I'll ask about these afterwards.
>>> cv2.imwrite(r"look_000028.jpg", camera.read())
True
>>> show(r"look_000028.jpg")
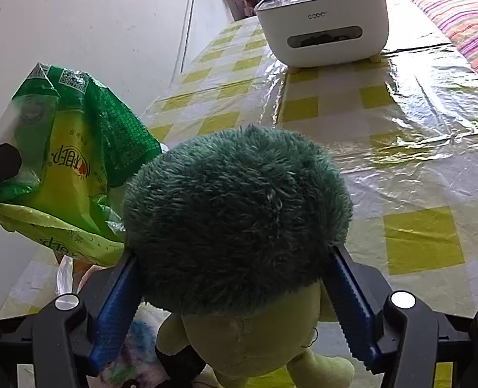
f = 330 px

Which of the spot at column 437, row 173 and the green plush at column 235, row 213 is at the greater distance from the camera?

spot at column 437, row 173

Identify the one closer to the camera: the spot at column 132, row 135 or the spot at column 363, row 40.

spot at column 132, row 135

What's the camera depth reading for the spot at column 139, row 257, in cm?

10.3

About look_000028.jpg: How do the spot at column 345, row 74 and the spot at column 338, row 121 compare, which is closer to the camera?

spot at column 338, row 121

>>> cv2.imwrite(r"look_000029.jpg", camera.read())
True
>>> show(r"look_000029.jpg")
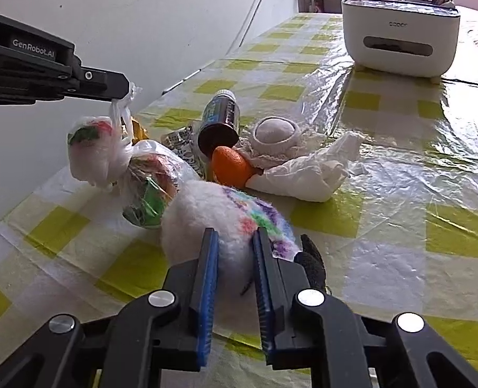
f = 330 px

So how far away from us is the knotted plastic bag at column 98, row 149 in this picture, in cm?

19.3

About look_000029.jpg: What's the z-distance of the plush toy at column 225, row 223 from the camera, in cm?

12.8

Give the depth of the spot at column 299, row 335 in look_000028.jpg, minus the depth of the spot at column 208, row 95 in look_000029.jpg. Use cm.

-36.1

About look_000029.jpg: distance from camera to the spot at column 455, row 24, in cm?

35.7

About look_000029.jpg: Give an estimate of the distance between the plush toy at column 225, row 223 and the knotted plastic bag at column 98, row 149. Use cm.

11.3

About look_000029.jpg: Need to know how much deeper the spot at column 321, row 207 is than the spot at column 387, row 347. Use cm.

20.1

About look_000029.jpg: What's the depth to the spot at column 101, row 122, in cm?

19.9

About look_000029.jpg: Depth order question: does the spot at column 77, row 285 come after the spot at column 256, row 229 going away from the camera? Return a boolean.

True

